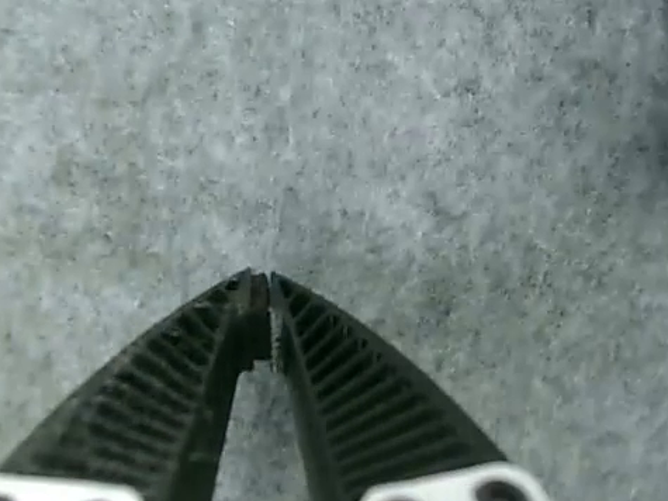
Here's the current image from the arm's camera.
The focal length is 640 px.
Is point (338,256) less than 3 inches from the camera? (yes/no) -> no
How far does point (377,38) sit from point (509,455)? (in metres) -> Roughly 0.098 metres in a straight line.
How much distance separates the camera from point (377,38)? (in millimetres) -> About 144 millimetres from the camera.
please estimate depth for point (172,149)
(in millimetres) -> Approximately 137 millimetres.
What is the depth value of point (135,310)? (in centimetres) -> 13.6 centimetres, roughly.
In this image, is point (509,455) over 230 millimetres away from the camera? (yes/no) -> no
